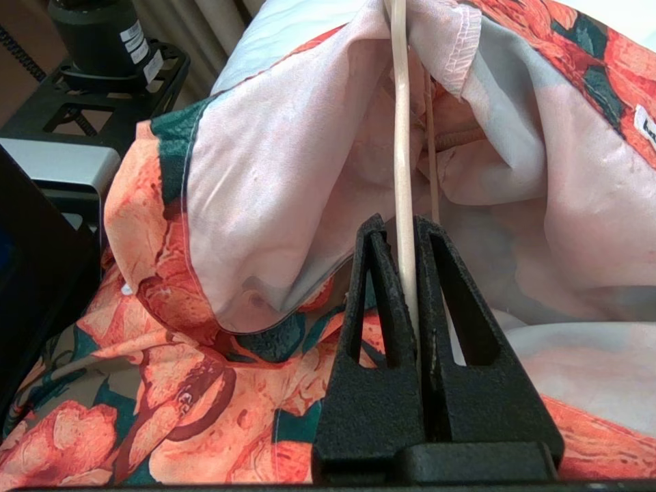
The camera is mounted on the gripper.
**Question:** Distance of the point at (116, 21) relative to the point at (129, 380) (centimeters)? Leave out the unit.
**Answer:** 45.9

**Question:** Distance of the point at (268, 400) relative to the point at (268, 463) (centimeters)? Leave out the unit.
**Answer:** 2.8

**Question:** Distance of the point at (219, 419) relative to the point at (93, 236) (centimeters)? Leave out the unit.
**Answer:** 31.4

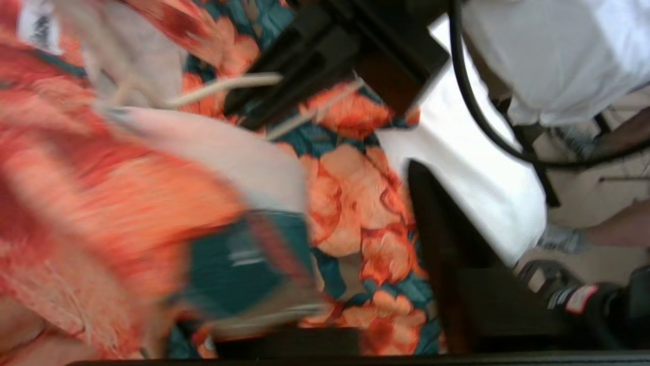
**Question:** Distance of the shirt @ (355, 187) relative to the point at (396, 177) (centimeters)? Leave out the unit.
**Answer:** 5.1

**Question:** Distance of the point at (583, 112) relative to the point at (353, 302) (centimeters)? Leave out the unit.
**Answer:** 84.0

**Question:** Distance of the point at (256, 44) relative to the point at (561, 238) (centimeters)? Leave out the unit.
**Answer:** 131.0

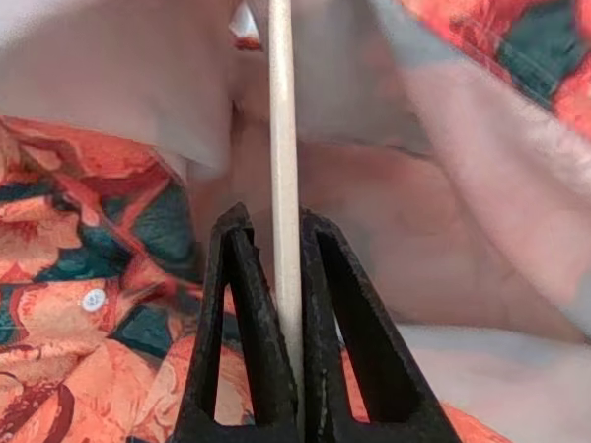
**Question:** Distance of the point at (86, 181) relative to the point at (18, 330) (centimeters)? Leave out the unit.
**Answer:** 8.8

**Question:** Distance of the point at (37, 352) relative to the point at (16, 197) (centimeters)? Leave out the unit.
**Answer:** 10.3

**Question:** Distance of the point at (109, 258) relative to the point at (172, 237) (centimeters)? Leave out the unit.
**Answer:** 4.0

